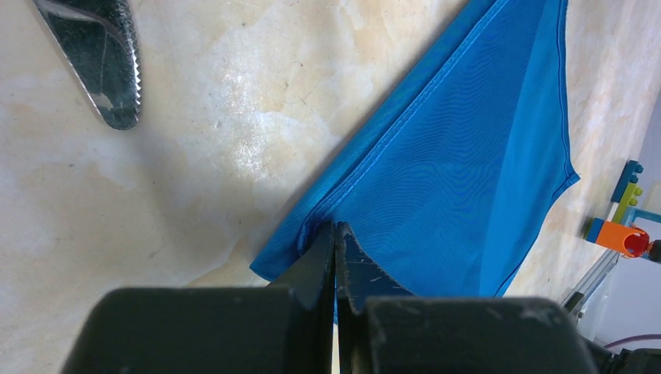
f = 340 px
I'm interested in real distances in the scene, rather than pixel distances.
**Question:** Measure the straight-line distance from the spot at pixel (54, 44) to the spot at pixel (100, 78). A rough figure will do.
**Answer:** 1 cm.

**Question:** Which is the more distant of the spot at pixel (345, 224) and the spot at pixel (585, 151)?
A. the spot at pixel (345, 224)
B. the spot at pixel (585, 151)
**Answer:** B

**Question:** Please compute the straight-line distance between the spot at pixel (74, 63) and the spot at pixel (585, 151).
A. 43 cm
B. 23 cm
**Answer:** A

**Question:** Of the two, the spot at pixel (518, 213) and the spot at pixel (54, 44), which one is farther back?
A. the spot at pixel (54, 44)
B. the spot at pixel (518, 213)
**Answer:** B

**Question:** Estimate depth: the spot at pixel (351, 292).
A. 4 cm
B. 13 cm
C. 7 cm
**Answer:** C

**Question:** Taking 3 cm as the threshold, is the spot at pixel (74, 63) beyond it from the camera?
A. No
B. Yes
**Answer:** B

